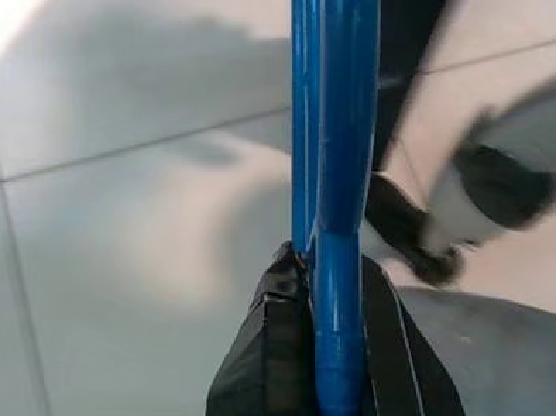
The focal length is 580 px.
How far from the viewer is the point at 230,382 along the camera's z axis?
7.6 cm

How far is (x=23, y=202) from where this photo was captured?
728 mm

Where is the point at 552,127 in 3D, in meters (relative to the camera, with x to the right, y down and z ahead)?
(0.201, -0.059, 0.417)

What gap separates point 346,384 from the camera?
7.2 cm

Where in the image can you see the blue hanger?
(328, 95)

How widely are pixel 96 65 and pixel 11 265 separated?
0.291m

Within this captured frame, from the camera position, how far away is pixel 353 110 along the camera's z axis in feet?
0.214

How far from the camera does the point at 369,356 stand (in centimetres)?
7.5

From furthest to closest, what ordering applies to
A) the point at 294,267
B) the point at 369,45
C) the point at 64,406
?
the point at 64,406 → the point at 294,267 → the point at 369,45

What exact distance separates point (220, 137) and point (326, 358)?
740 mm

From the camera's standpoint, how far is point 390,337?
7.9 centimetres

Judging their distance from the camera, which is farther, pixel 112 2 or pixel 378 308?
pixel 112 2

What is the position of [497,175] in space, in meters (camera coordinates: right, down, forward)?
(0.186, -0.028, 0.485)

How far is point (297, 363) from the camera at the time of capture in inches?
2.94

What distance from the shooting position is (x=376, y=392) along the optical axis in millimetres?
70

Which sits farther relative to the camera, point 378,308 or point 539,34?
point 539,34

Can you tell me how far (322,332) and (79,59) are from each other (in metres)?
0.790
